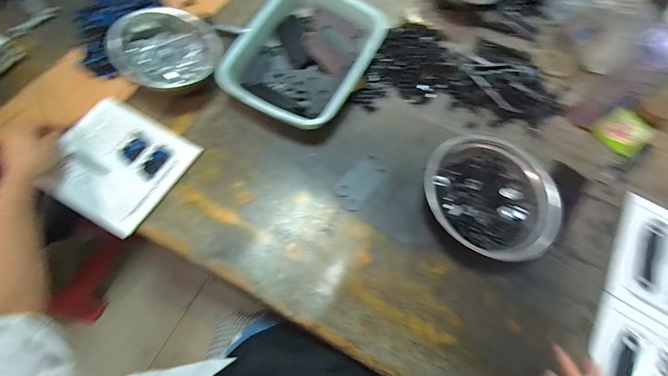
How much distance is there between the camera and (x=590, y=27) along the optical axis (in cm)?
63.6

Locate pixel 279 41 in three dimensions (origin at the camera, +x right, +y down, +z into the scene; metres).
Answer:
(-0.120, -0.321, 0.635)

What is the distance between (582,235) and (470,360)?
0.319 m

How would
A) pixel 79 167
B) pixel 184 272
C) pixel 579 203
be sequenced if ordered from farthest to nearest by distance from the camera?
pixel 184 272, pixel 579 203, pixel 79 167

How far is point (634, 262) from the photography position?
1.732 ft

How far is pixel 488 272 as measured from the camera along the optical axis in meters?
0.522

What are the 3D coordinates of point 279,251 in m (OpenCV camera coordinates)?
(-0.093, 0.109, 0.495)

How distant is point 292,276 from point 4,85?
2.254 feet

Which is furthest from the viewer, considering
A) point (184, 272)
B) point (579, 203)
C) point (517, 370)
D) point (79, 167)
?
point (184, 272)

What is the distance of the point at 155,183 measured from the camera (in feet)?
1.704

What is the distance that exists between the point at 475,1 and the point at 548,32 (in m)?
0.198

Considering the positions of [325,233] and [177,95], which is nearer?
[325,233]

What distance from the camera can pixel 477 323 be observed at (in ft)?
1.604

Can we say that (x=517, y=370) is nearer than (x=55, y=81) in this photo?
Yes

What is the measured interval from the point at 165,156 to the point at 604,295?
2.679 ft

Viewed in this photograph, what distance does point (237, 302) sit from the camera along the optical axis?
1.102m

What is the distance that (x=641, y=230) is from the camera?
1.811 ft

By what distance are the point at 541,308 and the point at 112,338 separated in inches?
51.82

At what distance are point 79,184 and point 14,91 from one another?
0.288 meters

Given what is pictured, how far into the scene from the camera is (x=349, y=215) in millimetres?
529

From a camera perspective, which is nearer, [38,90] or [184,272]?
[38,90]

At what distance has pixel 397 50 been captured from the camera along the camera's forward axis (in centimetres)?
66.0

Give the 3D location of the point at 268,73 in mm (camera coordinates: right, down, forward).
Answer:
(-137, -239, 606)
